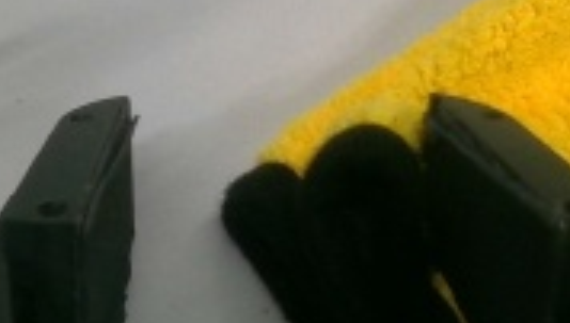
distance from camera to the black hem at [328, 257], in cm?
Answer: 9.4 centimeters
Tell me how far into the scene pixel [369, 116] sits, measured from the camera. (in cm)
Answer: 10.1 centimeters
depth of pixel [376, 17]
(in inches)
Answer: 5.5 inches
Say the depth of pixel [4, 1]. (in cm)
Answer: 11.9 centimeters
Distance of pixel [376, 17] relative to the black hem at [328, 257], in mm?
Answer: 63 millimeters
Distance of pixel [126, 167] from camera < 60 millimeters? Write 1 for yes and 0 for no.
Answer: 0
